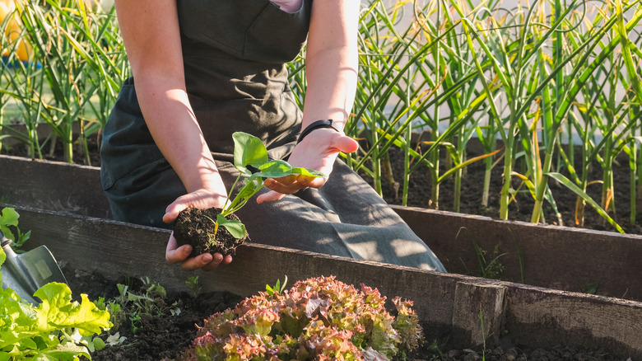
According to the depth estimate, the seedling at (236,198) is 1.3 meters from the camera.
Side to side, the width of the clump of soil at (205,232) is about 0.1 meters.
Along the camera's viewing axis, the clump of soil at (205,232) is 1.4 meters out.
